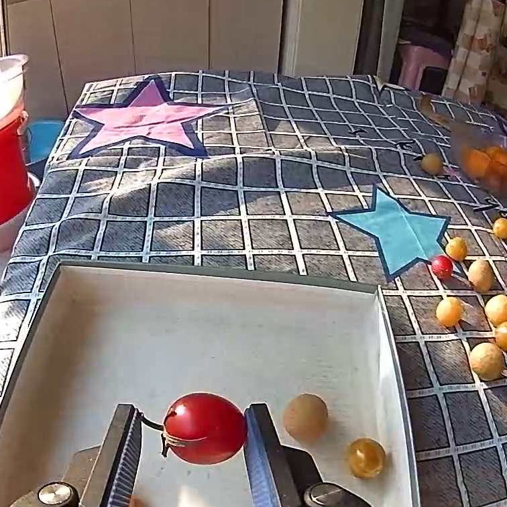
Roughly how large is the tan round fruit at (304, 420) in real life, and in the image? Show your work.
Actual span ≈ 2.6 cm
Opposite edges: (291, 437), (322, 398)
Span in the image = √((322 − 291)² + (437 − 398)²) = 50 px
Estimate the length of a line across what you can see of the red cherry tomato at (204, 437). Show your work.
Actual span ≈ 2.1 cm
Opposite edges: (204, 392), (204, 465)
Span in the image = 465 − 392 = 73 px
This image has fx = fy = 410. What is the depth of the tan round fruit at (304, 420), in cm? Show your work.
Distance = focal length × actual span / span in the image = 410 × 2.6 / 50 = 21.3 cm
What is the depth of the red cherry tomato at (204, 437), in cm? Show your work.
Distance = focal length × actual span / span in the image = 410 × 2.1 / 73 = 11.8 cm
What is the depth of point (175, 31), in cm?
129.8
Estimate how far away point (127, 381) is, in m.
0.240
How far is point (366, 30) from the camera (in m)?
1.240
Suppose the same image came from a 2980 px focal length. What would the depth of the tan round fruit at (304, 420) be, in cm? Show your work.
Distance = focal length × actual span / span in the image = 2980 × 2.6 / 50 = 155.0 cm
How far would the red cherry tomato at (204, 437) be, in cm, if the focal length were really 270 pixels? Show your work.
Distance = focal length × actual span / span in the image = 270 × 2.1 / 73 = 7.8 cm
